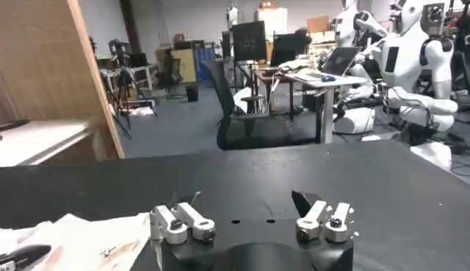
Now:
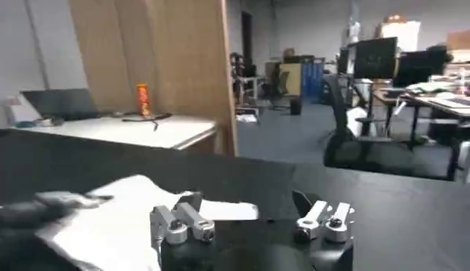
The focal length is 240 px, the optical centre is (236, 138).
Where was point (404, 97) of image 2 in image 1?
[277, 75]
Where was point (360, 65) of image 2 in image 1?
[238, 48]
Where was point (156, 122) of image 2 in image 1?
[2, 134]
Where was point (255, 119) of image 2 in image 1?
[151, 111]
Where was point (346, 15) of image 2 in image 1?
[226, 0]
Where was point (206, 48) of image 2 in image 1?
[62, 37]
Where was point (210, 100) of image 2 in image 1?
[81, 98]
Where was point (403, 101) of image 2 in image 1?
[277, 78]
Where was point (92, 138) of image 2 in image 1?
out of view
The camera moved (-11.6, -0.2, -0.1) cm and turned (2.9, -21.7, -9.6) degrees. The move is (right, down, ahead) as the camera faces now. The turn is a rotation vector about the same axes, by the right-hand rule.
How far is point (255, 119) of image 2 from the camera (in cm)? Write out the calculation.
In image 1: (151, 111)
Lens distortion: small
With the camera's turn undone = (151, 111) rotated by (-2.9, 21.7, 9.6) degrees = (249, 119)
Disparity in x = 249 - 255 = -6 px, too small to triangulate
Estimated depth ≈ 501.9 cm
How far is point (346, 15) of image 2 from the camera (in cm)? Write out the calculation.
In image 1: (226, 0)
Lens distortion: small
With the camera's turn undone = (226, 0) rotated by (-2.9, 21.7, 9.6) degrees = (343, 14)
Disparity in x = 343 - 346 = -3 px, too small to triangulate
Estimated depth ≈ 686.0 cm
